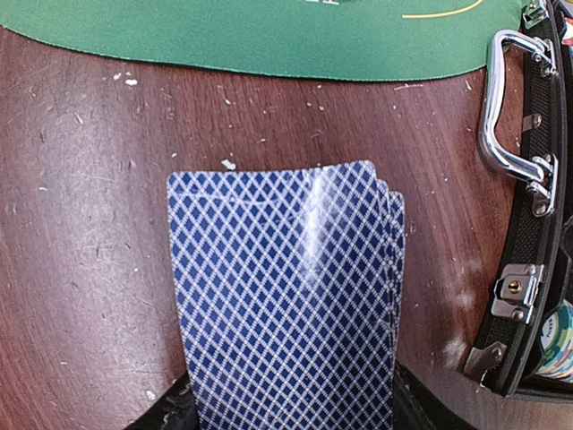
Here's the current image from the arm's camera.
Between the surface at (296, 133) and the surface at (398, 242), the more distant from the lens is the surface at (296, 133).
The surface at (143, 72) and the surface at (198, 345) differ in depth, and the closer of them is the surface at (198, 345).
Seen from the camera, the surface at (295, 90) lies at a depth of 11.1 centimetres.
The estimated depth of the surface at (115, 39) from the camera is 9.3 centimetres.
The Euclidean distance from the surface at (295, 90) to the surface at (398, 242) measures 6.8 centimetres.
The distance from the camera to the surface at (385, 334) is 7.9 centimetres.
